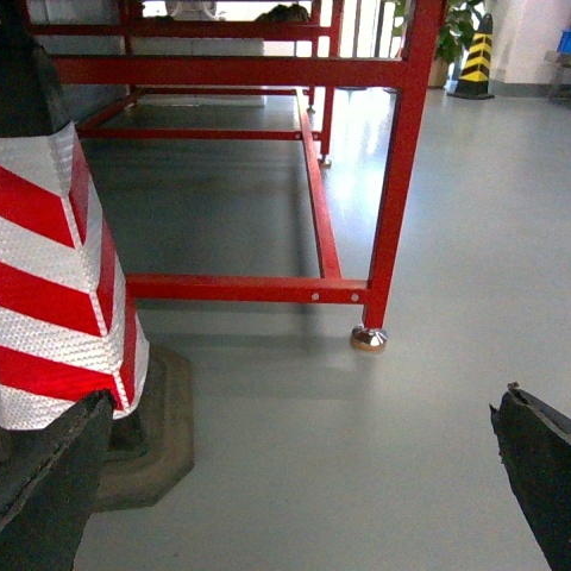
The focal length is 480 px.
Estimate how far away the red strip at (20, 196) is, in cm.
60.6
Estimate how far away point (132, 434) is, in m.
0.747
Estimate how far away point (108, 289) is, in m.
0.694
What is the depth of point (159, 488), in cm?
71.9
